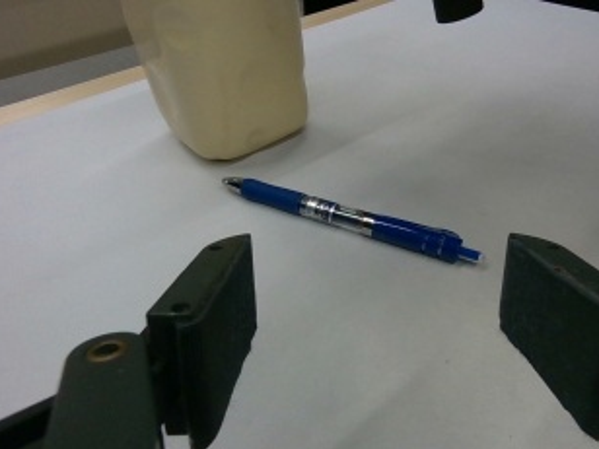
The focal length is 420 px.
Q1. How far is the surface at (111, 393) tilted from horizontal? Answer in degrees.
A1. 22

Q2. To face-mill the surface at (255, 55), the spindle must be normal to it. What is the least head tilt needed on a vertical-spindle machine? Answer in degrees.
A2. 87

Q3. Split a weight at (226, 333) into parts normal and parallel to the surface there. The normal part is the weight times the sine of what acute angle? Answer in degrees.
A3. 0

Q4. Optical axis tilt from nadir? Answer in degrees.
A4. 48

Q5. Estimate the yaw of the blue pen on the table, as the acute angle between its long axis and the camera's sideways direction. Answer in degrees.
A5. 30

